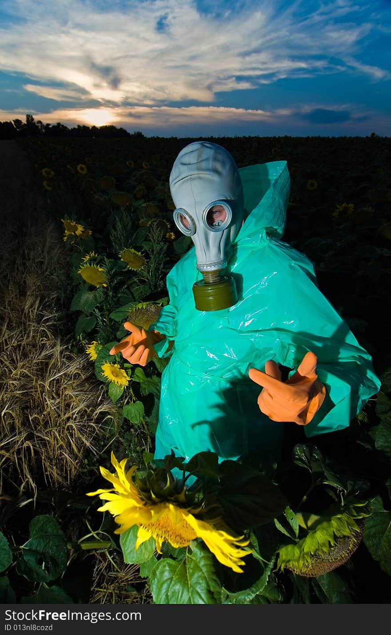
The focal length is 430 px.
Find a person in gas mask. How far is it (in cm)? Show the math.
Location: (245, 321)
Opposite edges: (214, 143), (268, 453)
Size in the image = sqrt((268 - 214)**2 + (453 - 143)**2) = 315 px
Actual size ~ 79.1 cm
Distance = focal length * actual size / size in the image = 430 * 79.1 / 315 = 108.0 cm
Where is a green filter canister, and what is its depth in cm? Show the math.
Location: (215, 294)
Opposite edges: (194, 298), (236, 291)
Size in the image = sqrt((236 - 194)**2 + (298 - 291)**2) = 43 px
Actual size ~ 10.2 cm
Distance = focal length * actual size / size in the image = 430 * 10.2 / 43 = 102.0 cm
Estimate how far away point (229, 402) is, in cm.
115.0
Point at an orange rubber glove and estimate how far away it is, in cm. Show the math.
Location: (290, 392)
Opposite edges: (250, 378), (325, 393)
Size in the image = sqrt((325 - 250)**2 + (393 - 378)**2) = 76 px
Actual size ~ 16.4 cm
Distance = focal length * actual size / size in the image = 430 * 16.4 / 76 = 92.8 cm
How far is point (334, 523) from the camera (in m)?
0.798
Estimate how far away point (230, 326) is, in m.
1.109
